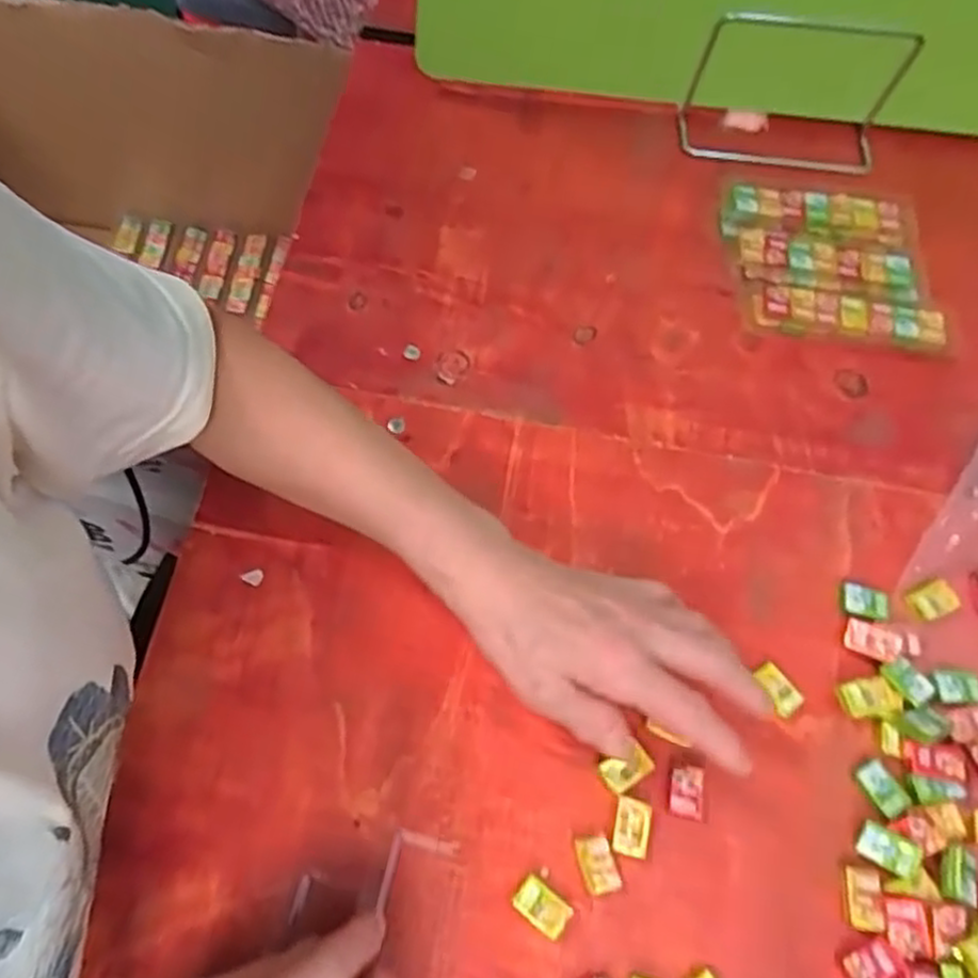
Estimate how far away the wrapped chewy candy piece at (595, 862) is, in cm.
38.2
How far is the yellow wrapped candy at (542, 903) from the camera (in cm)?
37.3
